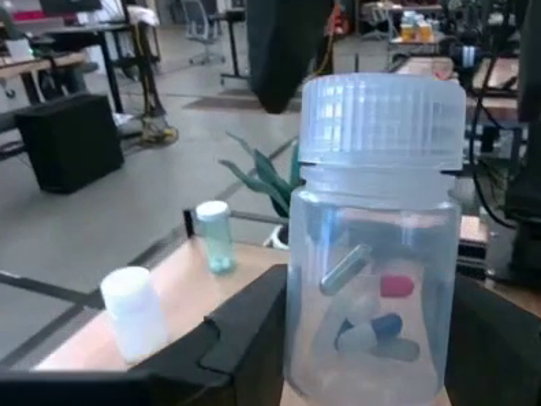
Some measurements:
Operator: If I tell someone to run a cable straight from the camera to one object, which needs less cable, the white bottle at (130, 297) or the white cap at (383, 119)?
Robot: The white cap
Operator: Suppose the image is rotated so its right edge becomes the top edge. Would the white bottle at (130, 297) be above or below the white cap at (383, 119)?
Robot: Below
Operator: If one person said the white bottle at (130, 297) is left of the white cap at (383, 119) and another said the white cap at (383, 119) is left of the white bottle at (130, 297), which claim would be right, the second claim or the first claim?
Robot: The first claim
